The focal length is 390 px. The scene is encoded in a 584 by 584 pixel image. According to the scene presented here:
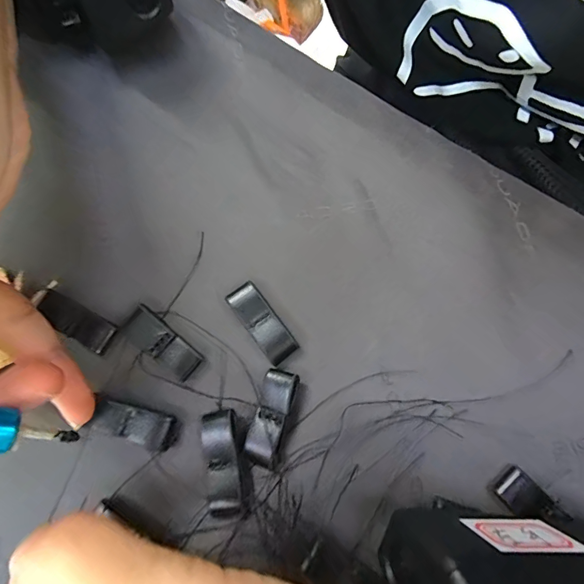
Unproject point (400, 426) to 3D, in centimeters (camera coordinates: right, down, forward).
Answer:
(3.4, 4.2, 12.5)

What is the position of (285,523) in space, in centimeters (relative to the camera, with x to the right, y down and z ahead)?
(-0.2, 6.8, 11.6)

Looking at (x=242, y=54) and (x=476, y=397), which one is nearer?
(x=476, y=397)

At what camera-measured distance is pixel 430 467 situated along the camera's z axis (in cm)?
12.2

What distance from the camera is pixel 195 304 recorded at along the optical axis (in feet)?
0.448

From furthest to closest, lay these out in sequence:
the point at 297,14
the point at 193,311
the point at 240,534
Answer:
the point at 297,14, the point at 193,311, the point at 240,534

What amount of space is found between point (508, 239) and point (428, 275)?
0.032 m

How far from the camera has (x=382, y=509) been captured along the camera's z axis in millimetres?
117

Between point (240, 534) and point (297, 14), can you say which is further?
point (297, 14)

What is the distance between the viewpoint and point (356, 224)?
0.140 metres

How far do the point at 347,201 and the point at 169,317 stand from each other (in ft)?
0.244

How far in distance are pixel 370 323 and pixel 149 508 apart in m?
0.091

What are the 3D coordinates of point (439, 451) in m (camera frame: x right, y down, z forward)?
(0.046, 0.050, 0.123)

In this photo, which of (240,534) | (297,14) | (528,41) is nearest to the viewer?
(240,534)

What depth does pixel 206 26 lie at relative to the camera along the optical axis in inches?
6.12

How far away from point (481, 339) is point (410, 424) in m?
0.036

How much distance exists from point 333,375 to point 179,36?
14.2 cm

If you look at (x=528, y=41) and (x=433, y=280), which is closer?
(x=433, y=280)

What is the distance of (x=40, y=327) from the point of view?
11.5 centimetres

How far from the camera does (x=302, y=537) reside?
115 millimetres

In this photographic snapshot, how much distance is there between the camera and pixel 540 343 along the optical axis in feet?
0.422

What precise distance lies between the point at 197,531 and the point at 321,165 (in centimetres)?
12.6

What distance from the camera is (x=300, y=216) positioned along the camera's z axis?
14.2 cm
